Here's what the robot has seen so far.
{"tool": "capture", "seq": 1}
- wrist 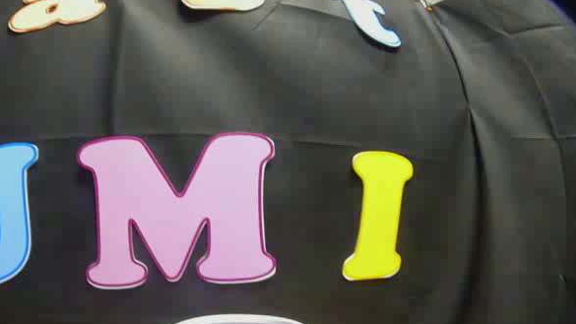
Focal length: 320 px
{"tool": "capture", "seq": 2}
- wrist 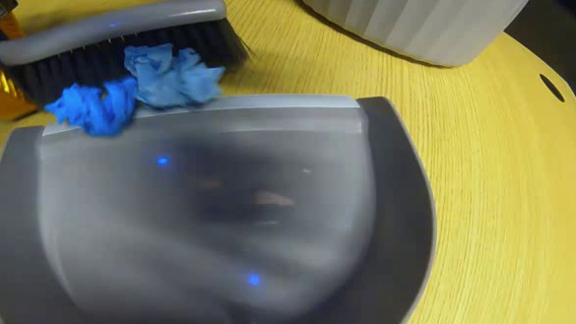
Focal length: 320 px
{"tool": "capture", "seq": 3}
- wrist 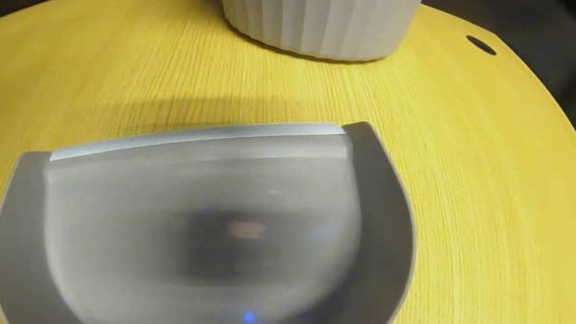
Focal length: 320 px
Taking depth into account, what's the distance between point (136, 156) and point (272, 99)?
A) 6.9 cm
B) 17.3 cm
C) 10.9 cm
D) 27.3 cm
C)
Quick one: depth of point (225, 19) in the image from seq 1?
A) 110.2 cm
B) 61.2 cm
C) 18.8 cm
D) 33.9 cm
B)
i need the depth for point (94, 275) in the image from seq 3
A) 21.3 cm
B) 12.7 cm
B)
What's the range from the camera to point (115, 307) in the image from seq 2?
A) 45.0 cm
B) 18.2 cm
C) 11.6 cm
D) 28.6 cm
C)
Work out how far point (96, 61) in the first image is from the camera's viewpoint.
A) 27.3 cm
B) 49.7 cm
B)
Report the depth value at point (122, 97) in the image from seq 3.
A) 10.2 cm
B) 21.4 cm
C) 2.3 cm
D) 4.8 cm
B)
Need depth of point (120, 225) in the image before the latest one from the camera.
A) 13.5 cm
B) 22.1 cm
A)
